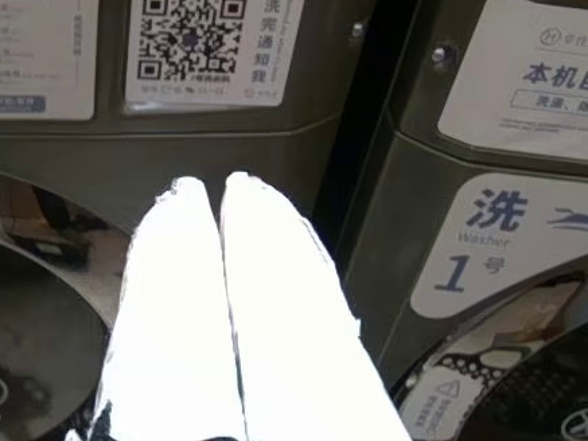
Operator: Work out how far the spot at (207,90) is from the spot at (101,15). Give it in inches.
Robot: 3.5 inches
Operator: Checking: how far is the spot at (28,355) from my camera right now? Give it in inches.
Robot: 28.7 inches
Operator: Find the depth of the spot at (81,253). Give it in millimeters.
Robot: 643 millimeters
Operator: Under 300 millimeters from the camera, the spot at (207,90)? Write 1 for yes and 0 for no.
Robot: 0
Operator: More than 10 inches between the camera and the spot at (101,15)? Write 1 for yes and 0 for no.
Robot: 1
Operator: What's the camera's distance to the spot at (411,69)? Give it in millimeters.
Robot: 594 millimeters
